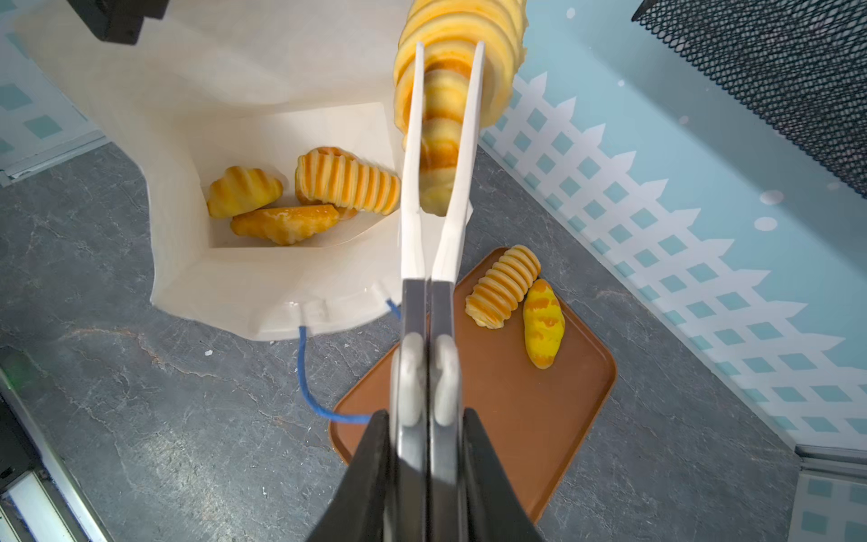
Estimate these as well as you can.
> Looking at a see-through print of this image from the printed side, is the smooth yellow pastry at <287, 224> to the left or right of the ridged pale-yellow pastry at <501, 288>?
left
> Seen from the camera, does reaching the ridged pale-yellow pastry at <501, 288> from its left put the hand between the smooth yellow pastry at <287, 224> and the ridged pale-yellow pastry at <501, 288>?
yes
